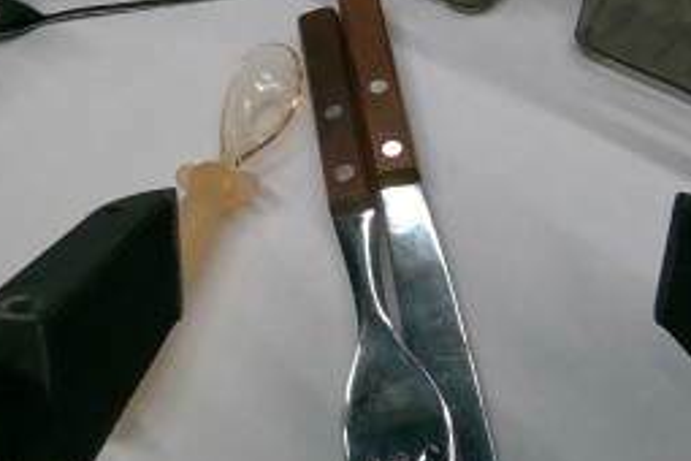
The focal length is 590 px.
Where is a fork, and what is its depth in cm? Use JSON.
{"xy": [402, 456], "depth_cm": 12.4}
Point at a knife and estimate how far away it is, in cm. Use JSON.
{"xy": [429, 321], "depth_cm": 14.5}
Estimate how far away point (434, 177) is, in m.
0.178
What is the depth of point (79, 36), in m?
0.249
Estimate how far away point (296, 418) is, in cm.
13.3
